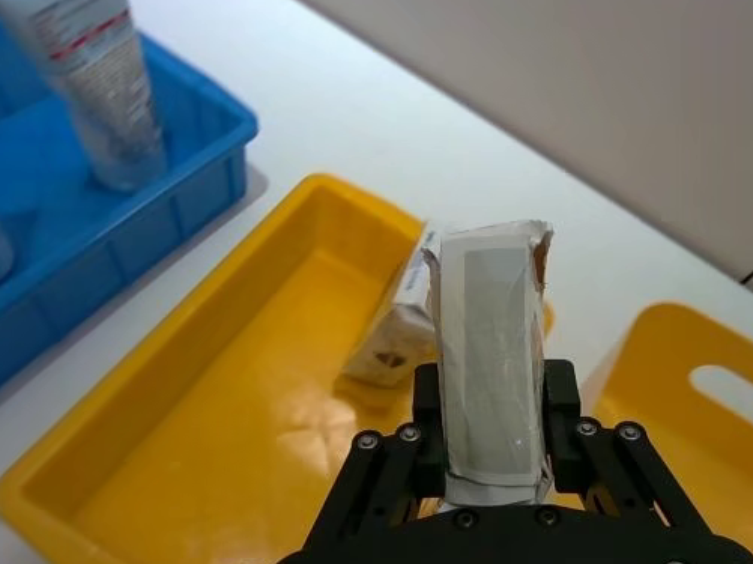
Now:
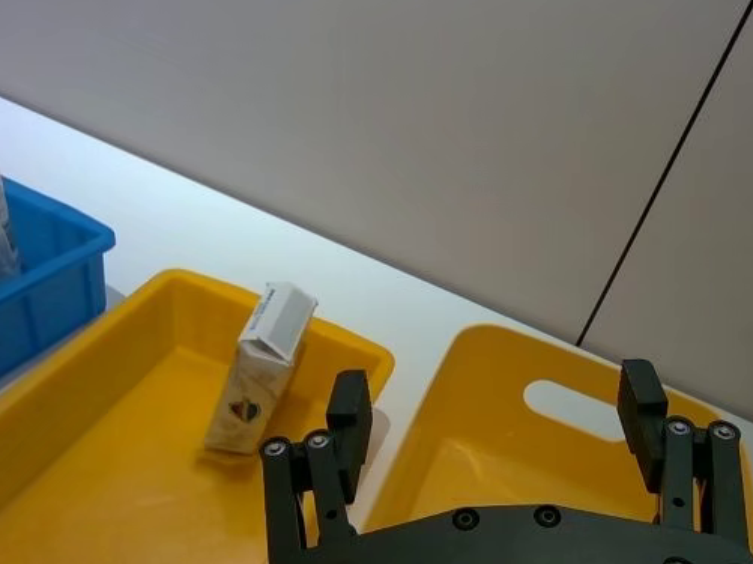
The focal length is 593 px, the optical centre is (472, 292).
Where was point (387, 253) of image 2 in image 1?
[546, 143]
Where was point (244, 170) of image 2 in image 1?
[395, 22]
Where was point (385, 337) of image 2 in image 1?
hidden
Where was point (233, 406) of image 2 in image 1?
[379, 354]
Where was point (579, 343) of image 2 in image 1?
[747, 279]
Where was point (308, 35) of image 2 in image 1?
out of view
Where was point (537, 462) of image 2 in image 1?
[684, 436]
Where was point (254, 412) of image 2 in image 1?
[400, 362]
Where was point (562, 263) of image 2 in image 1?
out of view
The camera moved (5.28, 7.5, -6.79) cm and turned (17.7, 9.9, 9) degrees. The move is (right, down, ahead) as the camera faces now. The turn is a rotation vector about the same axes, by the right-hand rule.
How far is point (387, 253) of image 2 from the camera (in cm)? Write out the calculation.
Same point in image 1: (546, 143)
Lens distortion: small
With the camera's turn undone = (546, 143) rotated by (-17.7, -9.9, -9) degrees = (433, 328)
Parallax in y = 328 - 253 = 75 px
Pixels from centre = 328 - 292 = 36 px
Depth = (focal length · move down - pixels from centre · move ahead) / parallax = (593 · 7.5 - 36 · (-6.79)) / 75 = (4447.5 - (-244.44)) / 75 = 4691.94 / 75 = 62.6 cm
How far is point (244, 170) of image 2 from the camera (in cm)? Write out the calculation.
Same point in image 1: (395, 22)
Lens distortion: small
With the camera's turn undone = (395, 22) rotated by (-17.7, -9.9, -9) degrees = (272, 237)
Parallax in y = 237 - 170 = 67 px
Pixels from centre = 237 - 292 = -55 px
Depth = (focal length · move down - pixels from centre · move ahead) / parallax = (593 · 7.5 - (-55) · (-6.79)) / 67 = (4447.5 - 373.45) / 67 = 4074.05 / 67 = 60.8 cm
